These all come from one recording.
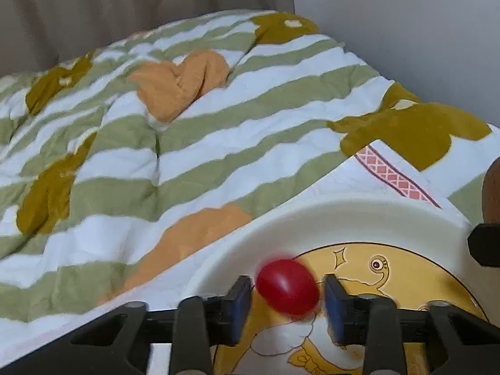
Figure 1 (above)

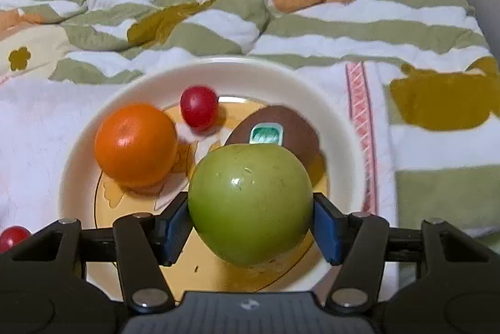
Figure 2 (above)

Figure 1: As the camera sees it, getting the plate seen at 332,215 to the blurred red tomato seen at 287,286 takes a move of 2.6 cm to the left, 3.2 cm down and 4.1 cm back.
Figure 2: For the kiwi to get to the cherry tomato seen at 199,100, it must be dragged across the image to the left.
